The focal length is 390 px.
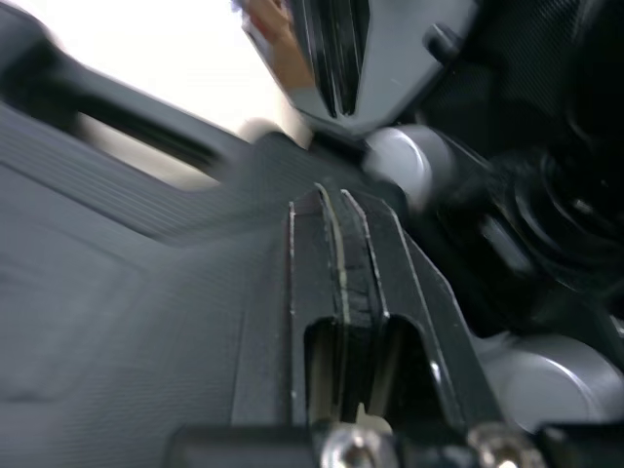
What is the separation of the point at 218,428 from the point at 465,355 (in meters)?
0.037

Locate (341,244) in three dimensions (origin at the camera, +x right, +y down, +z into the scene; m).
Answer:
(0.005, 0.002, 0.067)

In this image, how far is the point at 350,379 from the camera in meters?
0.062

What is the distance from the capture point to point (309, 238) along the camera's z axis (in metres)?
0.068

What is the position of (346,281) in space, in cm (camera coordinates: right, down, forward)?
(0.5, 0.8, 6.2)

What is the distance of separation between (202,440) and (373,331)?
28mm

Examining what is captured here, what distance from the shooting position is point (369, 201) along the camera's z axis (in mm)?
80

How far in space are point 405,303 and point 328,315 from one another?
0.013 m

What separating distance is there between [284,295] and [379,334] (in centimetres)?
1.6

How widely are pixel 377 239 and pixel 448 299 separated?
0.052ft

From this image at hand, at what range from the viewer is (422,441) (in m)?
0.054

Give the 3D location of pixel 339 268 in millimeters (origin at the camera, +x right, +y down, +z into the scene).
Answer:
(5, 6, 63)

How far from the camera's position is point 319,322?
0.057 m

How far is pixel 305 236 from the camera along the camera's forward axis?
2.70 inches

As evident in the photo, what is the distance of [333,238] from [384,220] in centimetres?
1.2

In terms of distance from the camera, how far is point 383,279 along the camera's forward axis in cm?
6.3

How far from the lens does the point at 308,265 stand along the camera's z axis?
0.064m

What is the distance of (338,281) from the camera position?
0.062m
